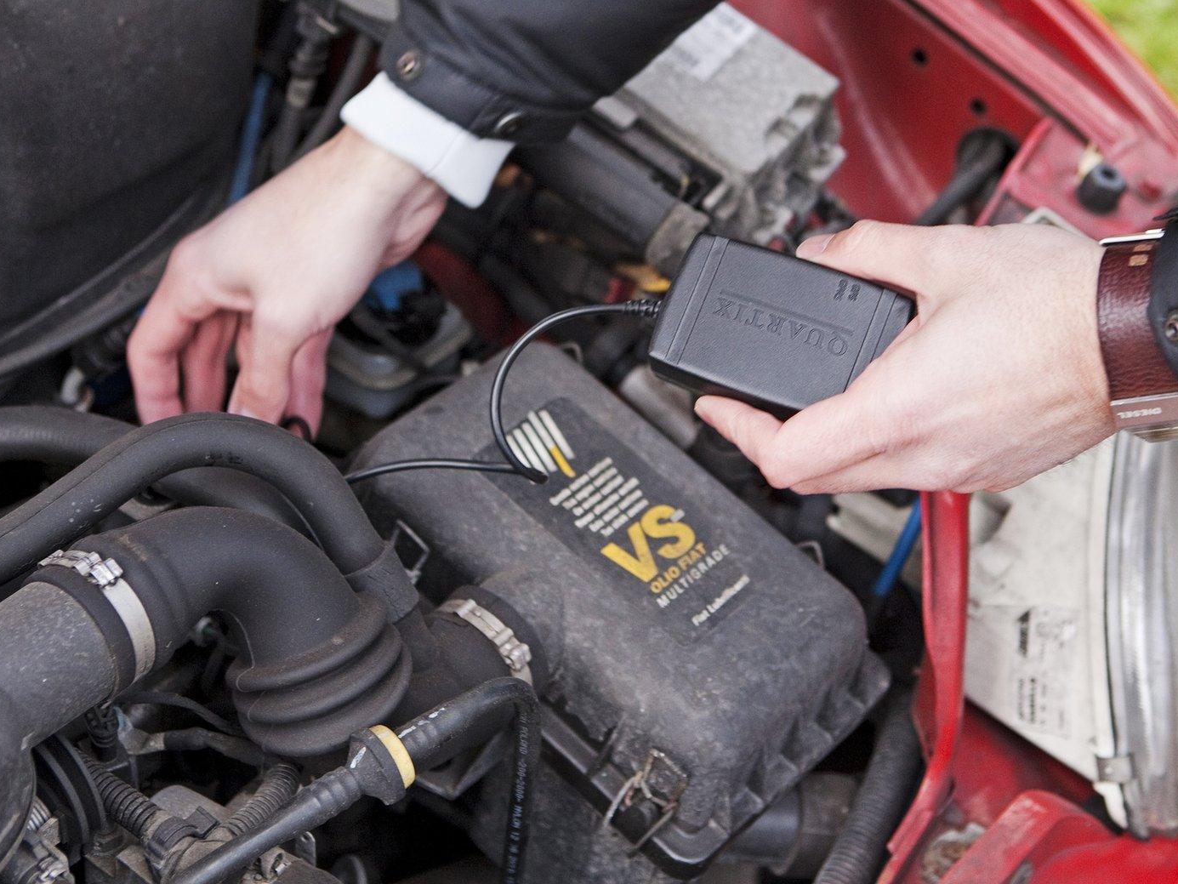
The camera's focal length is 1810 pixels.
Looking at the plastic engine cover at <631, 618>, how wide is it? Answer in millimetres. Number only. 195
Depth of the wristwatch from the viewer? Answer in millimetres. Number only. 601
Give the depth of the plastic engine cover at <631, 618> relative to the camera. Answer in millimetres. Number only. 664
